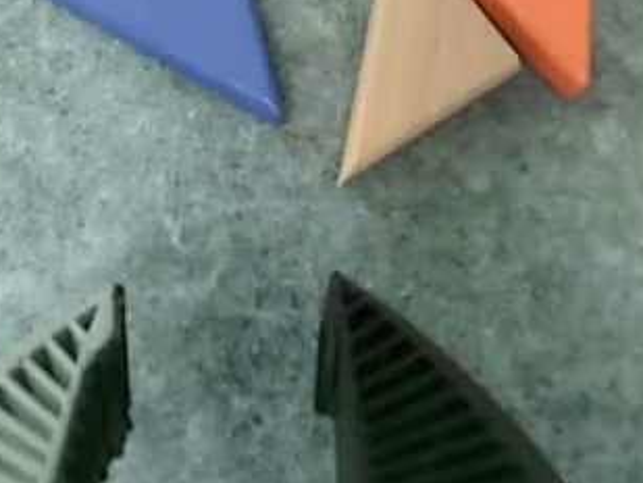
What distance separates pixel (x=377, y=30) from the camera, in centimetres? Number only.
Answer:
15.3
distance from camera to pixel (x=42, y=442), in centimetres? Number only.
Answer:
9.5
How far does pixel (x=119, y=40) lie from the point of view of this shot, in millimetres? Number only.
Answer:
154
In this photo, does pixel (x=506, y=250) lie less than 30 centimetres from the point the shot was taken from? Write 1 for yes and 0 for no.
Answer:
1
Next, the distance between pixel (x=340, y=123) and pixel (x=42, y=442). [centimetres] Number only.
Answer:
8.1
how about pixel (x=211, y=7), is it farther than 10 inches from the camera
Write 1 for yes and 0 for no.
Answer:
0
